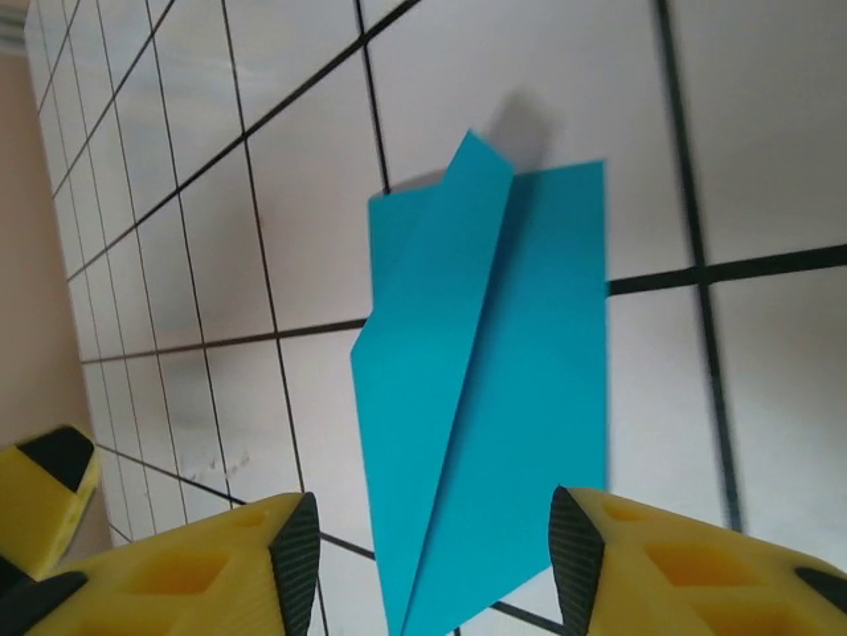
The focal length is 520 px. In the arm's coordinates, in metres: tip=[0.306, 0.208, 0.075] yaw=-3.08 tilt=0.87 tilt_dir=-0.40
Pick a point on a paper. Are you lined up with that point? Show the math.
Paper: pixel (481, 347)
Going straight down, the gripper lands at: (612, 432)
Error right in the picture ≈ -0.043 m
Error up in the picture ≈ 0.018 m
Picture right, in the arm's axes = (cos(yaw), sin(yaw)) = (cos(-3.08), sin(-3.08)) = (-0.998, -0.062)
Picture up, in the arm's axes = (-sin(yaw), cos(yaw)) = (0.062, -0.998)
Move = error right × picture right + error up × picture up = -0.043 × (-0.998, -0.062) + 0.018 × (0.062, -0.998) = (0.044, -0.015) m
New position = tip + move = (0.306, 0.208) + (0.044, -0.015) = (0.350, 0.193) m
Distance to move = √(0.044² + (-0.015)²) = 0.046 m
Lined up (within 0.02 m)? 0.046 ≥ 0.02, so no
